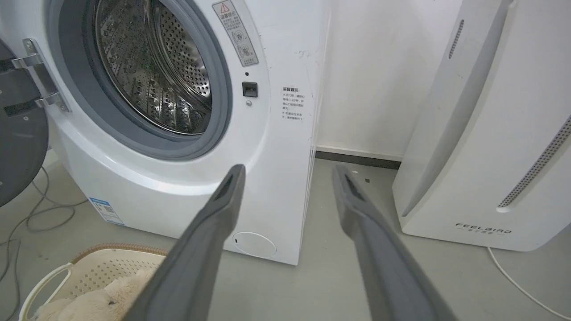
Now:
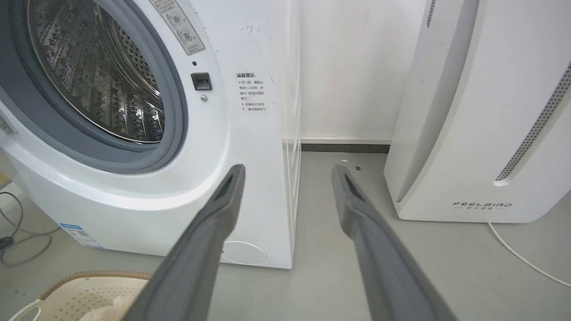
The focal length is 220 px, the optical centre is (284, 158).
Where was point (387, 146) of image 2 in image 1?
[398, 163]
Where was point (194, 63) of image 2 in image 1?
[247, 73]
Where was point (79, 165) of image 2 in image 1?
[121, 147]
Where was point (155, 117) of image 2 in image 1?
[185, 110]
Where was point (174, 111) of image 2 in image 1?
[221, 110]
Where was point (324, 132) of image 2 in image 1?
[338, 142]
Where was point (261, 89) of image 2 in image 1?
[301, 102]
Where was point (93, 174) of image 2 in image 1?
[132, 156]
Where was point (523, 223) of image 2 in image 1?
[521, 251]
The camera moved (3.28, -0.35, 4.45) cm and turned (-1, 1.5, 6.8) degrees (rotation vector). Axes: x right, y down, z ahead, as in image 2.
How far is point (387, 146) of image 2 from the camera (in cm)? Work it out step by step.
Same point in image 1: (398, 163)
Lens distortion: small
With the camera's turn undone = (398, 163) rotated by (1, -1.5, -6.8) degrees = (390, 146)
Shift in x = 390 - 387 = 3 px, too small to triangulate
Estimated depth: about 86.7 cm
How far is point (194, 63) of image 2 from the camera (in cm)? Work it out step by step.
Same point in image 1: (247, 73)
Lens distortion: small
With the camera's turn undone = (247, 73) rotated by (1, -1.5, -6.8) degrees = (231, 73)
Shift in x = 231 - 194 = 37 px
Pixels from centre = 231 - 284 = -53 px
Depth = (focal length * move right - pixels from centre * move ahead) / shift = (220 * 3.28 - (-53) * 4.45) / 37 = (721.6 - (-235.85)) / 37 = 957.45 / 37 = 25.9 cm
